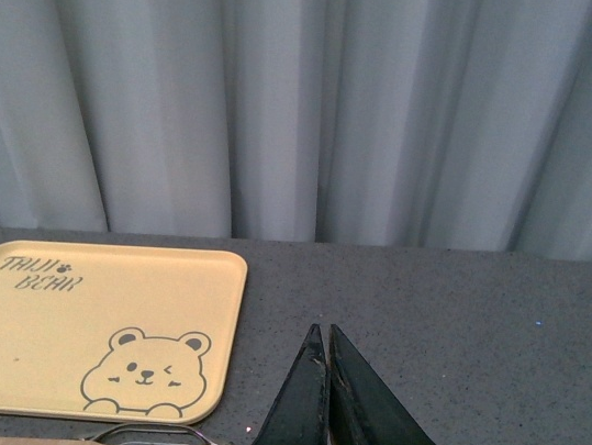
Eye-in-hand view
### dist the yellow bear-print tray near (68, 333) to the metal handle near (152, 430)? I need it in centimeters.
About 14.8cm.

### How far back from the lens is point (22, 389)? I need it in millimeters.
Roughly 345mm from the viewpoint.

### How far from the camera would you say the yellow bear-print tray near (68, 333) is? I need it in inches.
Approximately 15.8in.

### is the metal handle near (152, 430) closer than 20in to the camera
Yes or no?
yes

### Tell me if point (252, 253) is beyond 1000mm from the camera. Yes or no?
no

